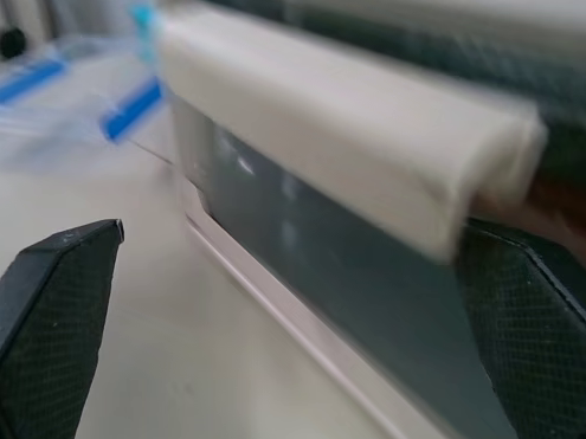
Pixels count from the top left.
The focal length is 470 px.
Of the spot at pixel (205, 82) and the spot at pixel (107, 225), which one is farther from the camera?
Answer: The spot at pixel (205, 82).
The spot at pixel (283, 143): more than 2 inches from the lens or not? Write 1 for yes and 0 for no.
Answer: 1
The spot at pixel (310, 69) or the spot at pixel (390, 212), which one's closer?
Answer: The spot at pixel (390, 212).
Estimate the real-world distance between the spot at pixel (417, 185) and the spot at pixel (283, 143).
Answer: Around 1.6 inches.
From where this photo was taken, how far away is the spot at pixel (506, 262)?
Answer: Around 3.1 inches.
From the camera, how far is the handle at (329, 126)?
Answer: Around 3.7 inches.
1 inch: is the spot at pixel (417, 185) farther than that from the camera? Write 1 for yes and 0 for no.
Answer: 1
